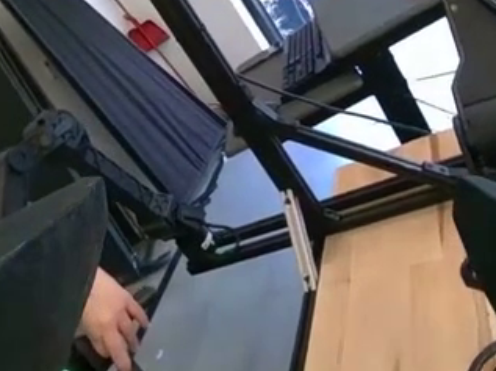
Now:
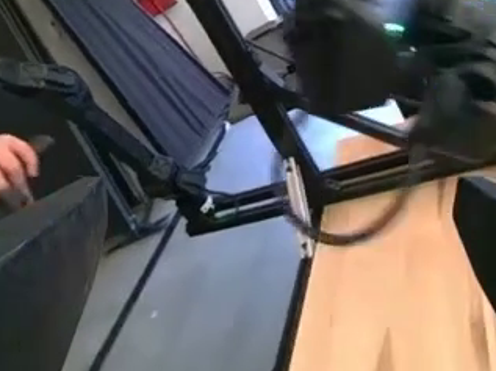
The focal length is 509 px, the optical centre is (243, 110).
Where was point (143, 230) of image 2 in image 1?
[144, 269]
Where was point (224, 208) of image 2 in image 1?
[225, 244]
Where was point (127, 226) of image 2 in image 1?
[129, 264]
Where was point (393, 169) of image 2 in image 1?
[391, 196]
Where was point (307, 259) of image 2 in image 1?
[310, 292]
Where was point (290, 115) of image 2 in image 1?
[284, 146]
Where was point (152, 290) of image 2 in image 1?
[156, 329]
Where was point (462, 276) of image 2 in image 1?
[468, 303]
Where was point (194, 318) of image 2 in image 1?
[201, 357]
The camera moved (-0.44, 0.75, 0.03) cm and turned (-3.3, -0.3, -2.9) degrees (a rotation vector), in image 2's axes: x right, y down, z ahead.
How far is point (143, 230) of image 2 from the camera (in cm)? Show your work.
Match in image 1: (144, 269)
Lens distortion: small
Corrected for the turn = (144, 269) rotated by (3.3, 0.3, 2.9) degrees = (141, 232)
Shift in x = 141 - 143 = -2 px, too small to triangulate
Estimated depth ≈ 321.9 cm
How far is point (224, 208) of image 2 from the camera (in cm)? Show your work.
Match in image 1: (225, 244)
Lens distortion: small
Corrected for the turn = (225, 244) rotated by (3.3, 0.3, 2.9) degrees = (222, 212)
Shift in y = 212 - 208 = 4 px, too small to triangulate
Estimated depth ≈ 97.2 cm
